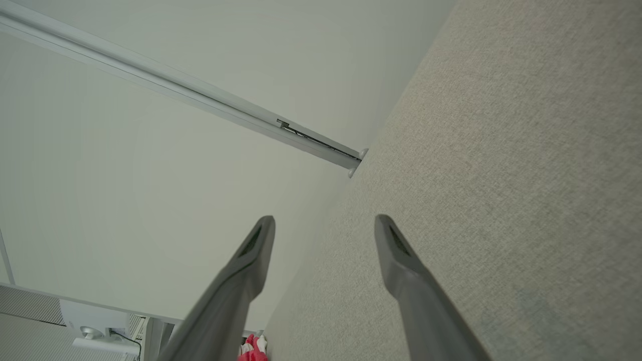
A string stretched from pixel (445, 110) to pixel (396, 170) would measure 8 cm.
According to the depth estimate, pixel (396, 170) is 30 cm from the camera.
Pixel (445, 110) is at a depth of 25 cm.
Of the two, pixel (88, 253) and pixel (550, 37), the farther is pixel (88, 253).
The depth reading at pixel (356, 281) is 29 cm.
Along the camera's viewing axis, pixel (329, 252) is 40 cm out.
